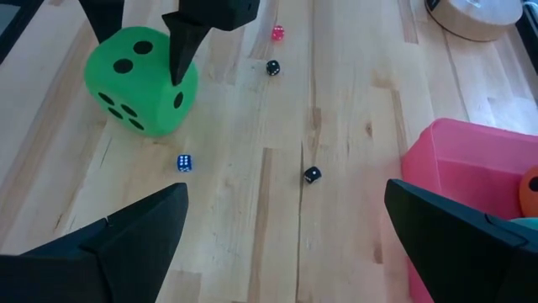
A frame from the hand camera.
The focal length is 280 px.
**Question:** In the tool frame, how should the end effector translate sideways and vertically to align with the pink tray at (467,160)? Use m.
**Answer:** 0.23 right, then 0.07 down

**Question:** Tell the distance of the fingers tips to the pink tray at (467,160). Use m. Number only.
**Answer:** 0.31

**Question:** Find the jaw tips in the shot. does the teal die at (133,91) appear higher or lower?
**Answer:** Higher.

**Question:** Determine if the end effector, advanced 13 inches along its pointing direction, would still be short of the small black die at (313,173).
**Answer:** No.

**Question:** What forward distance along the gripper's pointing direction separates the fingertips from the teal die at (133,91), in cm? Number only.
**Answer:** 14

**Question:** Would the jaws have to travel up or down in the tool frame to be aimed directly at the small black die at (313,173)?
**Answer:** down

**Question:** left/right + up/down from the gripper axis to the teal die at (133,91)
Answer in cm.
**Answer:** 13 left, then 2 up

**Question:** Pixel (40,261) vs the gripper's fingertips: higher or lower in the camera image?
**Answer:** Lower.

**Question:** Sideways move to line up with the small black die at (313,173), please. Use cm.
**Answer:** 4 right

